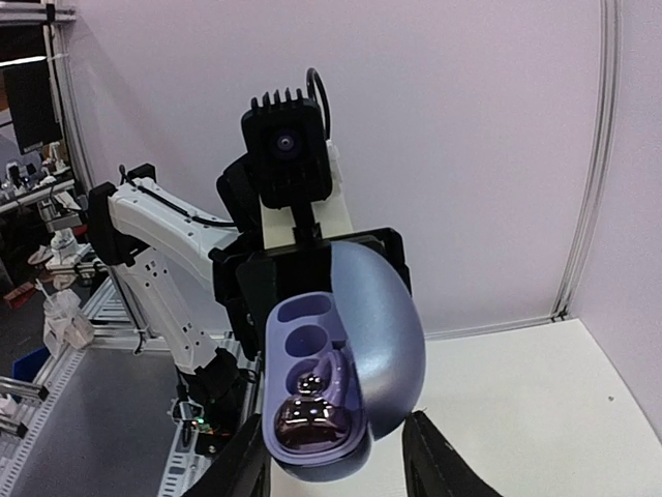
> To get the tool pointing straight at the lavender-blue plastic charging case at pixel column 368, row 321, which way do I go and by how much? Use centimetres.
right 0.7 / up 3.9
